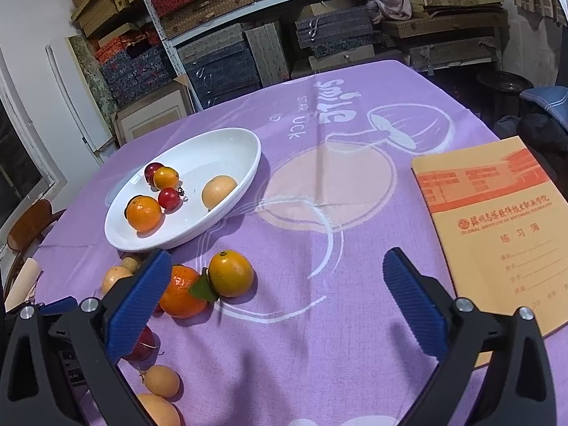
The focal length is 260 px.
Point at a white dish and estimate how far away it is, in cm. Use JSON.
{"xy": [228, 151], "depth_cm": 39.8}
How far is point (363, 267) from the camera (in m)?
0.18
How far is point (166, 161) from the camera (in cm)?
43.4
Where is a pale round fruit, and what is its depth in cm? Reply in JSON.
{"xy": [221, 185], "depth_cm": 27.7}
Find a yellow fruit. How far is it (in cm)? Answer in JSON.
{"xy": [230, 270], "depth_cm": 18.6}
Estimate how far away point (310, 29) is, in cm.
114.2
